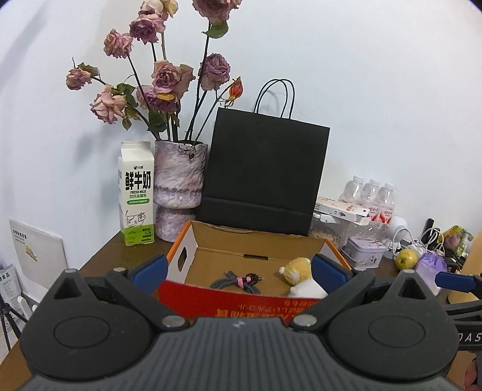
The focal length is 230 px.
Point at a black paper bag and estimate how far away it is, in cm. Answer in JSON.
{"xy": [265, 177], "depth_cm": 48.5}
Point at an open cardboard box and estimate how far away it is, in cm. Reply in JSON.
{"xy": [256, 240], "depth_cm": 50.5}
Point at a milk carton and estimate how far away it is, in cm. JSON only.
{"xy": [137, 195], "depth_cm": 44.9}
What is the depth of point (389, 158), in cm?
57.8
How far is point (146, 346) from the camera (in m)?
0.045
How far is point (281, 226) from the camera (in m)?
0.509
